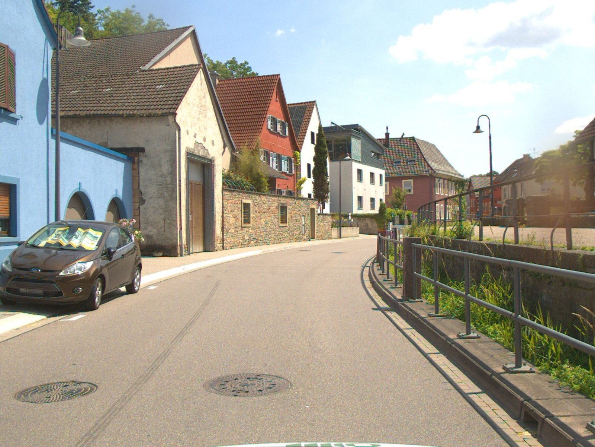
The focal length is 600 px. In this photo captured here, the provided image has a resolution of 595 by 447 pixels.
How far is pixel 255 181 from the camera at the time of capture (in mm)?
35620

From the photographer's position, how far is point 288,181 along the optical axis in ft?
152

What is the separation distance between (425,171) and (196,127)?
56.0 meters

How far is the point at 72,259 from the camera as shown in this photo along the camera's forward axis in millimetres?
10257

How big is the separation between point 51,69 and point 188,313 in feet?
33.3

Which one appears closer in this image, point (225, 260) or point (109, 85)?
point (225, 260)

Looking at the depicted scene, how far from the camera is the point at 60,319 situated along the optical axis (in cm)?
961

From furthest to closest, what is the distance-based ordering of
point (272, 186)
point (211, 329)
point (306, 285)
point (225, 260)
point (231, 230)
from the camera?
point (272, 186) > point (231, 230) > point (225, 260) > point (306, 285) > point (211, 329)

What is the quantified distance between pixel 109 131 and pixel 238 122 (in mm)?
18375

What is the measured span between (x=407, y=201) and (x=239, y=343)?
73341 mm

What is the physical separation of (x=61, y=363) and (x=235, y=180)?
1042 inches

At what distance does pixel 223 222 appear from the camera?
29840 millimetres

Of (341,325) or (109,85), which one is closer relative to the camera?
(341,325)

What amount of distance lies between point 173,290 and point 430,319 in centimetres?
676

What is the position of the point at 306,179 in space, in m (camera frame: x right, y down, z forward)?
(0.74, -3.29, 47.04)

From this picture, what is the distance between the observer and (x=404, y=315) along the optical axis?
10.3 m

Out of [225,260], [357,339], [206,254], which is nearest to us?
[357,339]

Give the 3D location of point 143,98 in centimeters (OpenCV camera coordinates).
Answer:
(-649, -499, 2530)

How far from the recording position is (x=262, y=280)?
16.1 metres

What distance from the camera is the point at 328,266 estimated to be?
20.8 meters

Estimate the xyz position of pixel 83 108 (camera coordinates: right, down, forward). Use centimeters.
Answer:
(-886, -454, 2491)

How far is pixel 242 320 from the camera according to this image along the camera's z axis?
9542mm

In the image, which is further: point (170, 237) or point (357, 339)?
point (170, 237)
